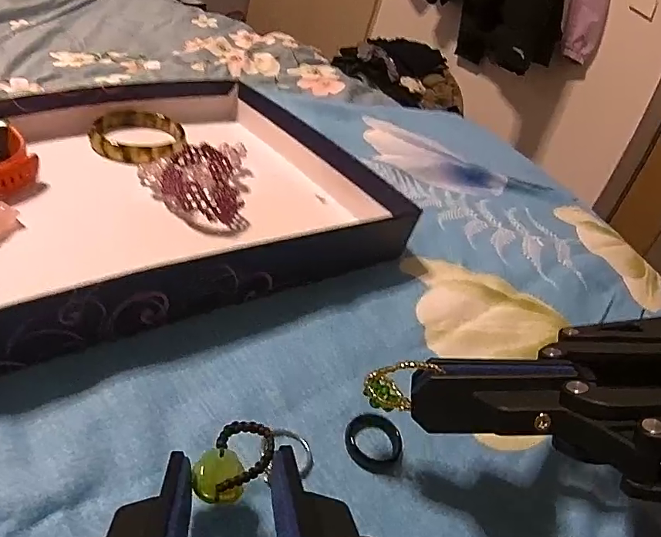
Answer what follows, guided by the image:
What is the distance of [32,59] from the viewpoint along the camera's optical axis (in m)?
0.679

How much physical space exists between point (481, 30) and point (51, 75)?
1.389m

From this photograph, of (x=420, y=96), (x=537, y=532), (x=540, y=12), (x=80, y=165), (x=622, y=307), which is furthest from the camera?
(x=420, y=96)

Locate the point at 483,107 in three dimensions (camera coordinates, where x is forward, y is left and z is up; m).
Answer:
(1.682, -0.599, 0.617)

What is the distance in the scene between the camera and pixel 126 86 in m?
0.282

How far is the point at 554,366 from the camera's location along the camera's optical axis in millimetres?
135

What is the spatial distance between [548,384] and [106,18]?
1.159 m

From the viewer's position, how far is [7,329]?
0.119 m

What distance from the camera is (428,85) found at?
65.26 inches

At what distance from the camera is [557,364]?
0.136 metres

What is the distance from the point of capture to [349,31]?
2.037 m

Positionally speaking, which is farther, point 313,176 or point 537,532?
point 313,176

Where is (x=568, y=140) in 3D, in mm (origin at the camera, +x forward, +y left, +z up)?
(1447, -828, 457)

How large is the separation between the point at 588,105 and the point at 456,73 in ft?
1.823

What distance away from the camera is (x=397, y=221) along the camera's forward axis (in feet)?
0.784

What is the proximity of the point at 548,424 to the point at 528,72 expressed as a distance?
1.682 meters

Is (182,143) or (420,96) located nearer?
(182,143)

